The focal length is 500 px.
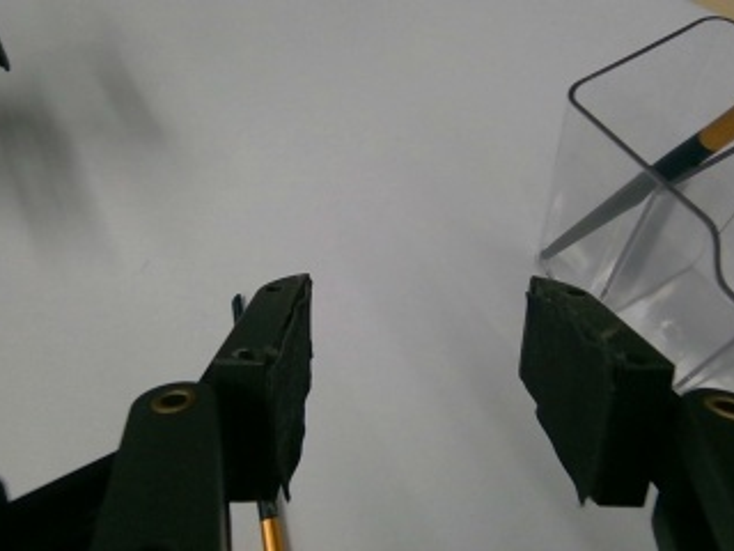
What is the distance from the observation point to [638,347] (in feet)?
0.235

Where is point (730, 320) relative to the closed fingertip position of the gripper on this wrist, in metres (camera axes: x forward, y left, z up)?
(0.023, -0.091, -0.006)

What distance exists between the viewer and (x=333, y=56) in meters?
0.345

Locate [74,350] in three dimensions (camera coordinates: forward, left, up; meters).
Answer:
(0.268, 0.158, -0.040)

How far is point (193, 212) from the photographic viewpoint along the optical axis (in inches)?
11.80

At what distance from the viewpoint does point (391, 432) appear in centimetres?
21.5

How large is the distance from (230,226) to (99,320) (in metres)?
0.088

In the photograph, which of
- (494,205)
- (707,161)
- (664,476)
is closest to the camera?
(664,476)

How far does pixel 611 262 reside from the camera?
18.0cm

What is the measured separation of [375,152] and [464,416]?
16.1cm

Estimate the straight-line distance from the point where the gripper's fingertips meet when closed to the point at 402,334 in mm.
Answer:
126

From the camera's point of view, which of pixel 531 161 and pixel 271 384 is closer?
pixel 271 384

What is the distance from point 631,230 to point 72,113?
0.386 meters

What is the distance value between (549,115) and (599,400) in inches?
9.79

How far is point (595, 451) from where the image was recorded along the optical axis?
0.235 ft

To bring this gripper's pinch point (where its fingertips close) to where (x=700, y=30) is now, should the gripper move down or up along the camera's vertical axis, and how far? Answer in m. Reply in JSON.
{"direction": "up", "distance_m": 0.084}

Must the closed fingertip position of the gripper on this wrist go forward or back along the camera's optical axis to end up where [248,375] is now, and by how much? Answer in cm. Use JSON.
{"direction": "back", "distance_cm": 4.3}

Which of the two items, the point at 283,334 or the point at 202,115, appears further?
the point at 202,115

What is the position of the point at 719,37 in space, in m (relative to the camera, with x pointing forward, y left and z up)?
(0.159, -0.113, 0.076)

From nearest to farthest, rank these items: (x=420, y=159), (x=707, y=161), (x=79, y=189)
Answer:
(x=707, y=161), (x=420, y=159), (x=79, y=189)

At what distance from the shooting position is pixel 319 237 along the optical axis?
0.893 feet

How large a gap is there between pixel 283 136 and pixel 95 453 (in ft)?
0.673

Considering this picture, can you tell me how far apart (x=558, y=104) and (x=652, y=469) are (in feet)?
0.851

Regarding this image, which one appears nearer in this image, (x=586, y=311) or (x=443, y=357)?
(x=586, y=311)

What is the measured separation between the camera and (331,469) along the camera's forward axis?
0.213 metres

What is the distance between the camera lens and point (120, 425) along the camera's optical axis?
24.2 centimetres

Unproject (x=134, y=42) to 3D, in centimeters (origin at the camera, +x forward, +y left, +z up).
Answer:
(40.1, 18.8, 18.9)
